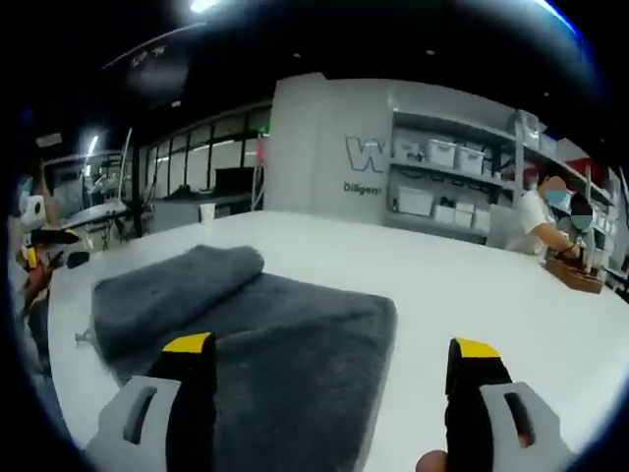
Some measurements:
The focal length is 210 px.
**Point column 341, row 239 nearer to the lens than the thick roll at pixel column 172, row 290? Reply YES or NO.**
NO

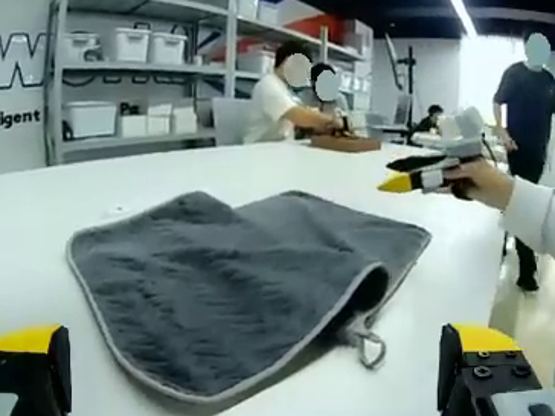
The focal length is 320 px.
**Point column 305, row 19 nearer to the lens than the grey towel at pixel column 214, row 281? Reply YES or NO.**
NO

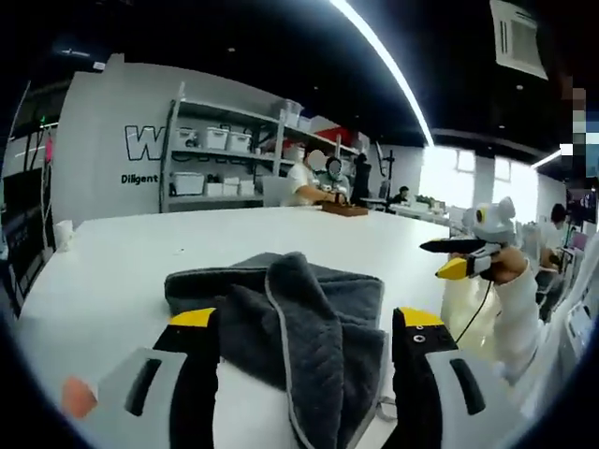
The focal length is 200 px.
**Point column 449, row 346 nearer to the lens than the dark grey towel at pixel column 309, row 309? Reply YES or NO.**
YES

